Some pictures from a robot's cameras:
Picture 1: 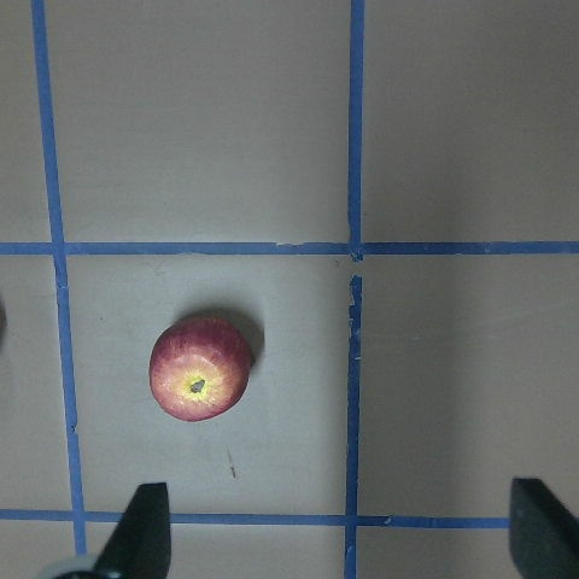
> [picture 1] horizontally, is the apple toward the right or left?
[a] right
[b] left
b
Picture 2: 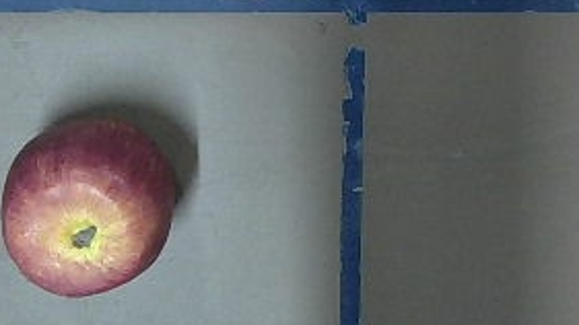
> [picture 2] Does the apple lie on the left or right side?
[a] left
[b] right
a
